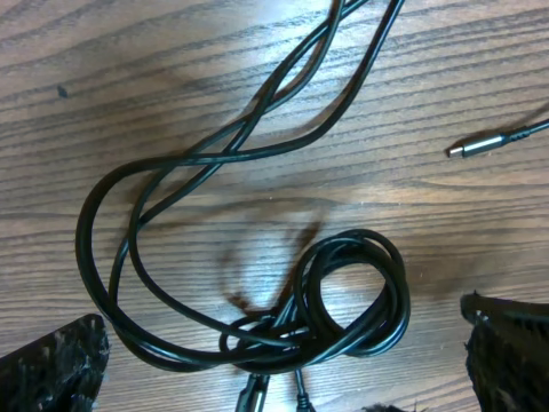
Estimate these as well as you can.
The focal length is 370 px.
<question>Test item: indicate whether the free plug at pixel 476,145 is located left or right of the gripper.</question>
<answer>right</answer>
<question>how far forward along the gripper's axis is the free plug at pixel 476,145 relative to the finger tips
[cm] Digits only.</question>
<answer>14.1</answer>
